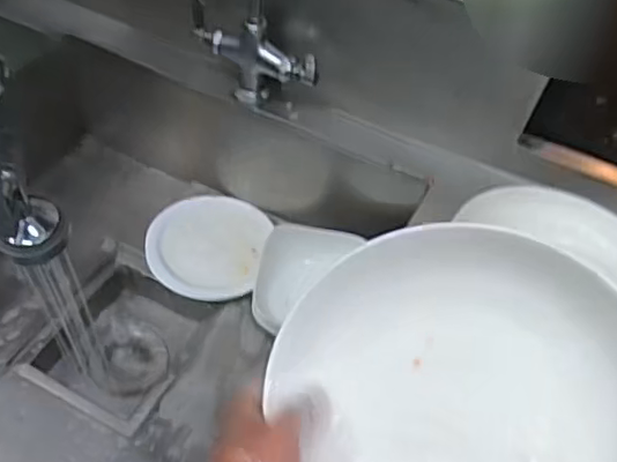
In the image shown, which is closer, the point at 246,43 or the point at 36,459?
the point at 36,459

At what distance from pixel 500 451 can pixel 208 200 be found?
651 mm

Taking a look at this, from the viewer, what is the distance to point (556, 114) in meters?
0.811

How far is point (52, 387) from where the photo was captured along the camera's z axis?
2.681 ft

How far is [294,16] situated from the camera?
87.0 cm

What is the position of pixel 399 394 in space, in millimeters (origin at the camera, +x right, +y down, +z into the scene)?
(65, 118, 488)

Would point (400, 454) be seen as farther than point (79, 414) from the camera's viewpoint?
No

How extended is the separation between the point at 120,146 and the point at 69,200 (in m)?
0.119

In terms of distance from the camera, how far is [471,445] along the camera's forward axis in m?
0.472

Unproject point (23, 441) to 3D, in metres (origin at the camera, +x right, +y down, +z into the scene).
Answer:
(-0.341, 0.252, 0.760)

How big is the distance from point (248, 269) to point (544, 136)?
0.406 metres

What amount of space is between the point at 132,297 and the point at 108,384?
14.2 cm

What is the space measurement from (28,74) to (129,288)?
413 mm

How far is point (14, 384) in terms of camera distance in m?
0.797

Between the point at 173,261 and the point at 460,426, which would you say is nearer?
the point at 460,426

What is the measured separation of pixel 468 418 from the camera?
474 mm

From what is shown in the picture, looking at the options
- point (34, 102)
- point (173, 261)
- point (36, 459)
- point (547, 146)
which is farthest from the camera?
point (34, 102)

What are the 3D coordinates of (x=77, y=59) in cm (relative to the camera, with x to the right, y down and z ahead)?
(-35.3, -26.1, 102.6)

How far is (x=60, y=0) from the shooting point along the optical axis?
102.4 centimetres

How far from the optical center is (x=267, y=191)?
1024mm

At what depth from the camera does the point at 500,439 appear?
0.463 m

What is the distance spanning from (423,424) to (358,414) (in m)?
0.046

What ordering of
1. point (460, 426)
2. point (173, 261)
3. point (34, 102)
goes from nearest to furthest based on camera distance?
point (460, 426)
point (173, 261)
point (34, 102)
